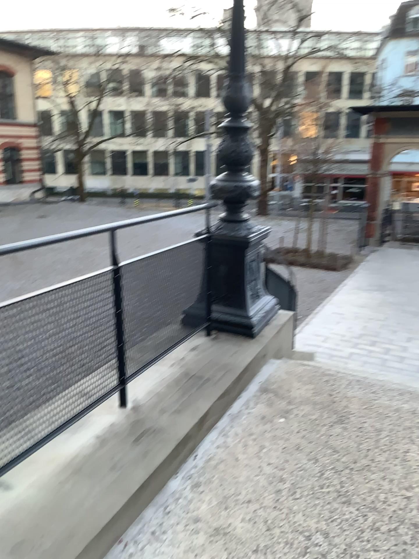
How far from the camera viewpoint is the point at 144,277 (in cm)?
265

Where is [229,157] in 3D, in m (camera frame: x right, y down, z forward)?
(0.15, -0.85, 3.40)

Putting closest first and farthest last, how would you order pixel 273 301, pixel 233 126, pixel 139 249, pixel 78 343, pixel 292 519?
pixel 292 519 → pixel 78 343 → pixel 139 249 → pixel 233 126 → pixel 273 301

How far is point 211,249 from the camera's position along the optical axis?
3.52 m

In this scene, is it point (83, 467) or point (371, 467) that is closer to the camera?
point (83, 467)

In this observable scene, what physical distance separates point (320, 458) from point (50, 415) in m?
1.36

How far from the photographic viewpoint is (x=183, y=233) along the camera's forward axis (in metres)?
3.04

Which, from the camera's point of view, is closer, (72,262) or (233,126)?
(72,262)

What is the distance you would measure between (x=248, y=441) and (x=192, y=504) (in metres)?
0.56

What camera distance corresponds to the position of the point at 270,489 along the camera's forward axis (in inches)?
85.1

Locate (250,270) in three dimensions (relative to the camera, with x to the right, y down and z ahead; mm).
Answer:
(339, -21, 3693)

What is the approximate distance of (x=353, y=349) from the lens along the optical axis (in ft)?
13.4

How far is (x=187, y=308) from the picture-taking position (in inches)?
126

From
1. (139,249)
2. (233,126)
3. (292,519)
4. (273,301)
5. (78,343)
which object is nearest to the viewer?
(292,519)

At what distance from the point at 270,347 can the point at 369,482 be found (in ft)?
5.28

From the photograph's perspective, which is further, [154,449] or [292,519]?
[154,449]

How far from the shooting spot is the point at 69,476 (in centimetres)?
203

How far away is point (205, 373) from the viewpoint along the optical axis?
9.68 ft

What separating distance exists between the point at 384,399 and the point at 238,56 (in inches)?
101

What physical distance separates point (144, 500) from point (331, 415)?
127cm

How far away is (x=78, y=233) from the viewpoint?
6.93 ft

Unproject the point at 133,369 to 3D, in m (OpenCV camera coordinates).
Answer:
(-0.44, 0.56, 2.68)

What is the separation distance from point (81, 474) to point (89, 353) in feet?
1.79
